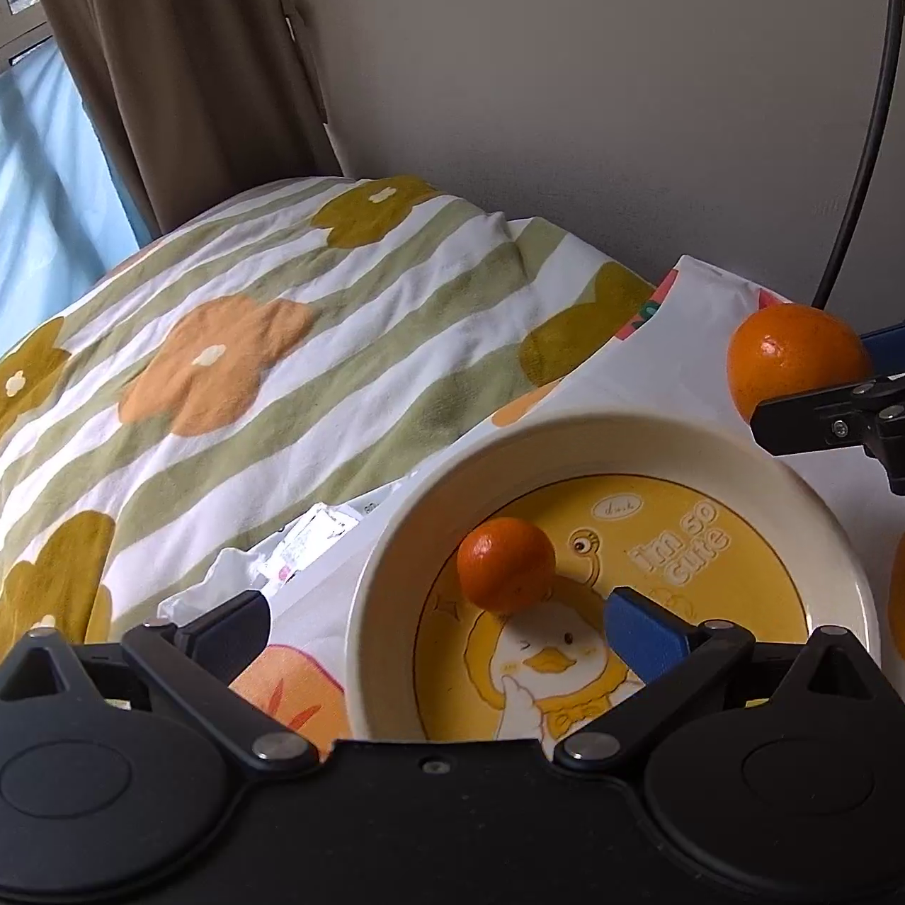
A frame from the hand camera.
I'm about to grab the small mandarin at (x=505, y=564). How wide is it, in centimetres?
Approx. 3.8 cm.

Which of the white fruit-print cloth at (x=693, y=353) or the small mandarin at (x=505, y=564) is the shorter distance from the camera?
The small mandarin.

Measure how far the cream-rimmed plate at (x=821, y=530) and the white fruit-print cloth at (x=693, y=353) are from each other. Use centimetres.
Approx. 14.4 cm.

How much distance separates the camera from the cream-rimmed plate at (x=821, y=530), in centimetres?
Approx. 17.5 cm.

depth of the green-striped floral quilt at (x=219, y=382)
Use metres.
Approx. 0.626 m.

